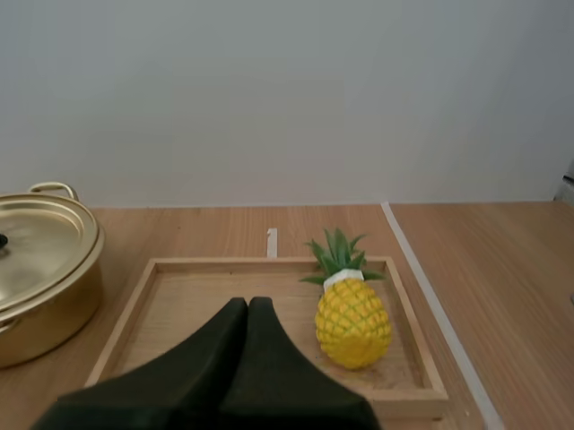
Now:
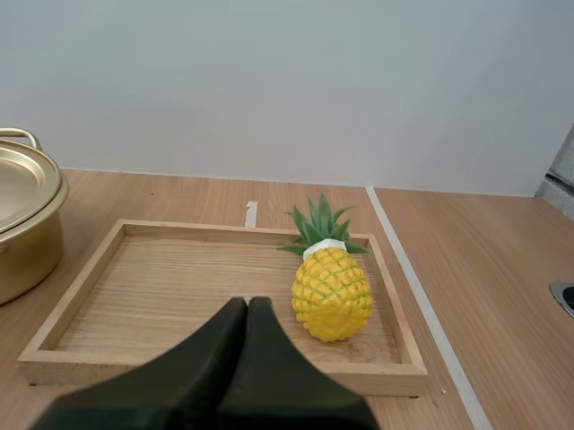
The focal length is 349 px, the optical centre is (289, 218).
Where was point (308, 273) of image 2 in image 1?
[329, 306]
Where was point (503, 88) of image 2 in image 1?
[510, 99]
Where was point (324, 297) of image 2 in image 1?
[345, 330]
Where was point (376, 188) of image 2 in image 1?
[391, 204]
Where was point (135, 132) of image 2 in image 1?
[159, 170]
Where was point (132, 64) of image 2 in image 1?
[152, 110]
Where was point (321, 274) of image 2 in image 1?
[341, 308]
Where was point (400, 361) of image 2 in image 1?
[422, 384]
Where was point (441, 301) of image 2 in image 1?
[461, 319]
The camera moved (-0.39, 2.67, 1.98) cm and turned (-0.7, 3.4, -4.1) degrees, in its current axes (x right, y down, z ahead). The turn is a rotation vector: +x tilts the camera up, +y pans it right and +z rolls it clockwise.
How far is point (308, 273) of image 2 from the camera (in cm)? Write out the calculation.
Same point in image 1: (329, 306)
Lens distortion: small
Without the rotation = (329, 306) rotated by (0.7, -3.4, 4.1) degrees = (302, 303)
Shift in y = 303 - 273 = 30 px
Pixels from centre = 303 - 218 = 85 px
Depth = (focal length × move down - pixels from centre × move ahead) / shift = (349 × 2.67 - 85 × 1.98) / 30 = (931.83 - 168.3) / 30 = 763.53 / 30 = 25.5 cm
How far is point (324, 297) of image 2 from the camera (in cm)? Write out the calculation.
Same point in image 1: (345, 330)
Lens distortion: small
Without the rotation = (345, 330) rotated by (0.7, -3.4, 4.1) degrees = (316, 327)
Shift in y = 327 - 297 = 30 px
Pixels from centre = 327 - 218 = 109 px
Depth = (focal length × move down - pixels from centre × move ahead) / shift = (349 × 2.67 - 109 × 1.98) / 30 = (931.83 - 215.82) / 30 = 716.01 / 30 = 23.9 cm
